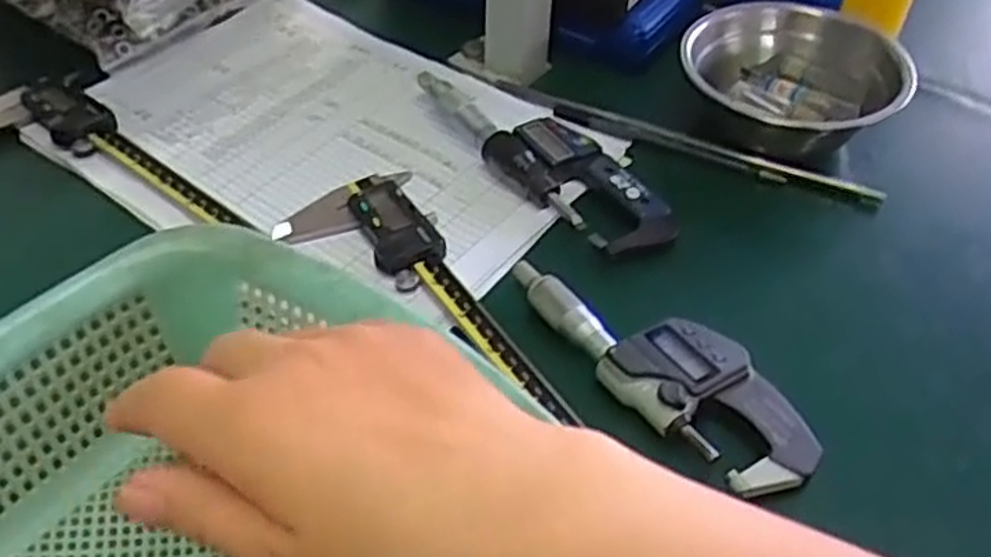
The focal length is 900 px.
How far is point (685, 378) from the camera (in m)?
0.404
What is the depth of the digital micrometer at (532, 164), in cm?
51.1
